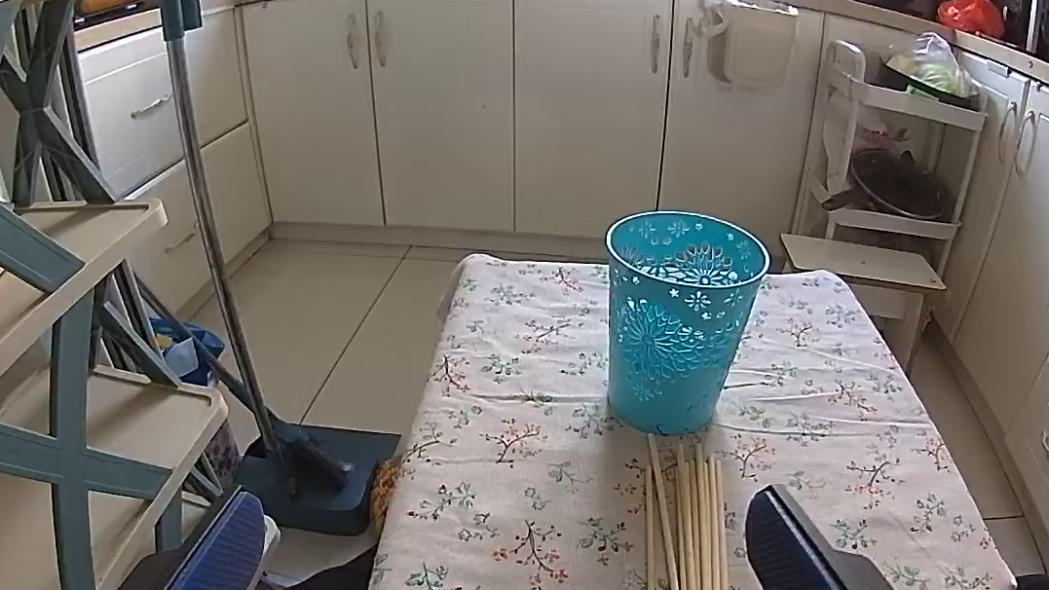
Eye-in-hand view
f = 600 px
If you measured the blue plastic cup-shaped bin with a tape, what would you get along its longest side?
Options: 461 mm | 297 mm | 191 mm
191 mm

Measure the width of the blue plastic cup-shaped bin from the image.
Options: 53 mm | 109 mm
109 mm

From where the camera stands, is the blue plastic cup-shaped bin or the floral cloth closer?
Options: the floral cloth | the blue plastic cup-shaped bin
the floral cloth

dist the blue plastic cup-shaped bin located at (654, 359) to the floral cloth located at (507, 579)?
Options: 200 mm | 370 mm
200 mm

